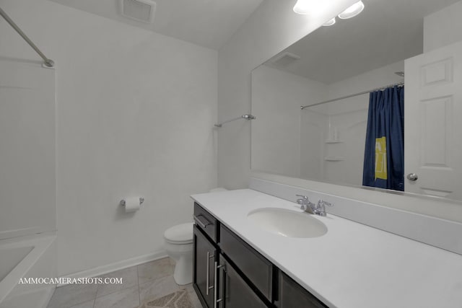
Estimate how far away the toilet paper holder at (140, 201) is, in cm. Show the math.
Edges: (119, 202), (144, 200)
Physical size ≈ 23.7 cm
Size in the image = √((144 - 119)² + (202 - 200)²) = 25 px
Focal length ≈ 190 px
Depth = focal length · physical size / size in the image = 190 · 23.7 / 25 = 180.1 cm
